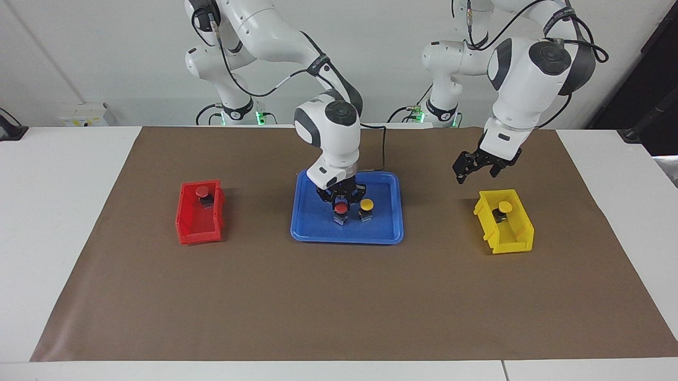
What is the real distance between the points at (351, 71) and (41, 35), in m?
1.492
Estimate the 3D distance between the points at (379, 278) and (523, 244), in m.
0.424
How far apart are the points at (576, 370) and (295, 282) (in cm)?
72.2
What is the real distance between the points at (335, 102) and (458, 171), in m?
0.322
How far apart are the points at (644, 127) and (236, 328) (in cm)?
157.7
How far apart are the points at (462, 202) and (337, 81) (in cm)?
56.5
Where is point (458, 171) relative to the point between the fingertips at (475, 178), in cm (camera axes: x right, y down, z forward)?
-6.6, -1.3, -6.8
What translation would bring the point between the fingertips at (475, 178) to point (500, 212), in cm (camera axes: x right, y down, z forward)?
14.3, 9.6, 16.3
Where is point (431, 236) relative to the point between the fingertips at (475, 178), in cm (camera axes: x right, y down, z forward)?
-6.0, 16.8, 16.9
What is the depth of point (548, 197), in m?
1.075
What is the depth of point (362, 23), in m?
1.553
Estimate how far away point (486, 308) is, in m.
0.856
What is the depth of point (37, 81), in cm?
173.2
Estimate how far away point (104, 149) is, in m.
1.153
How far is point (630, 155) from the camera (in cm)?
120.7
